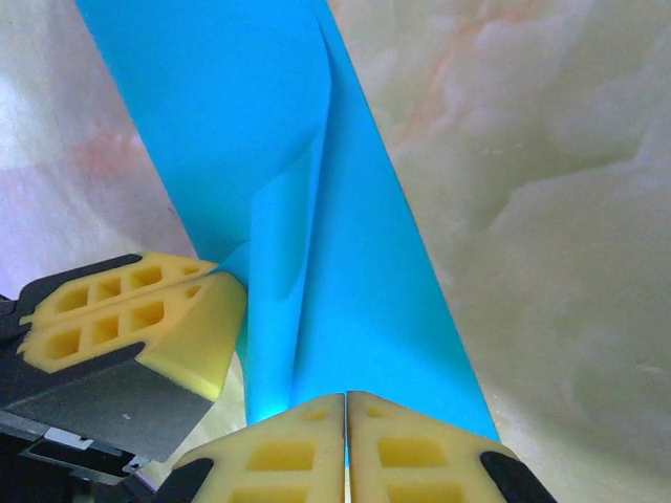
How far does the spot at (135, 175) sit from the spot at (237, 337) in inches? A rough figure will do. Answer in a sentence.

I get 3in.

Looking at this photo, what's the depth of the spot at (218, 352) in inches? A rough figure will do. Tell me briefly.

Approximately 5in.

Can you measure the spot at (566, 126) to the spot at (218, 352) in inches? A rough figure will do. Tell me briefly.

Estimated: 4in.

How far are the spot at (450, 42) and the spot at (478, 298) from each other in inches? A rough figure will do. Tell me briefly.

Best guess: 2in.

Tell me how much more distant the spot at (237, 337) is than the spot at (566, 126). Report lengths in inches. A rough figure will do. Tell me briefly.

Estimated 3in.

